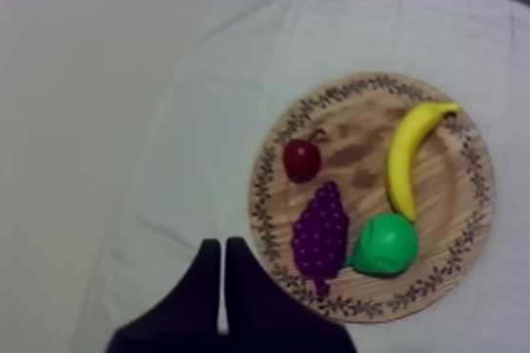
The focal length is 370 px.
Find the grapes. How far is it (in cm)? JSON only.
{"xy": [319, 232], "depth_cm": 41.4}
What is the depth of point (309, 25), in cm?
56.2
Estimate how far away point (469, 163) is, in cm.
37.5
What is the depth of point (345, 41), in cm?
52.0
